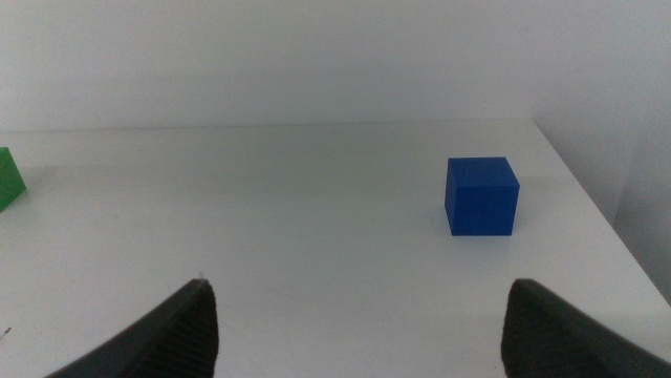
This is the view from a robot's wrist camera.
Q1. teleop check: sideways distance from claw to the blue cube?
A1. right: 4.5 inches

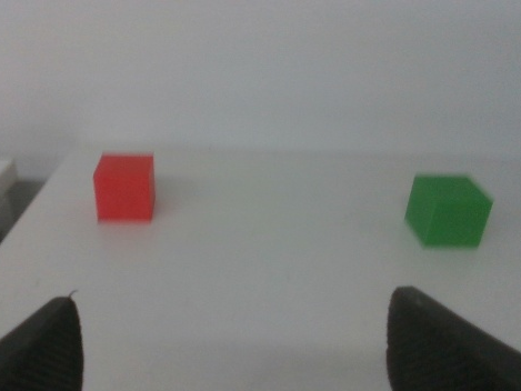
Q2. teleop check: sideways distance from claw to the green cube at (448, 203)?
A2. right: 7.9 inches

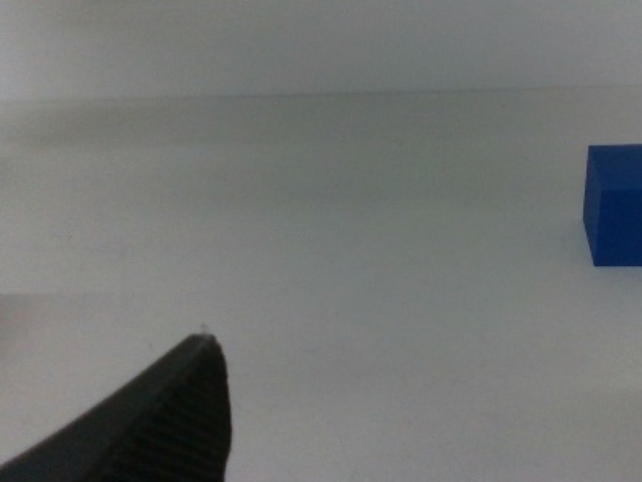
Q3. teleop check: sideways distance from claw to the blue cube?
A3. right: 4.4 inches

